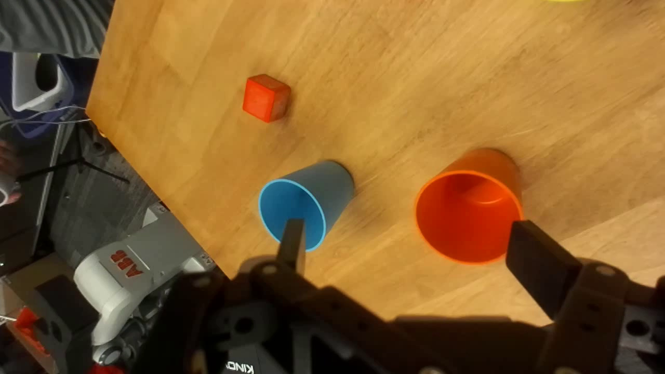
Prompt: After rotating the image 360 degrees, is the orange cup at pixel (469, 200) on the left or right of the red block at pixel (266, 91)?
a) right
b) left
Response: a

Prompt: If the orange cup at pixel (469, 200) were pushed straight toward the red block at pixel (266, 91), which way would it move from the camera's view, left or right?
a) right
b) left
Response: b

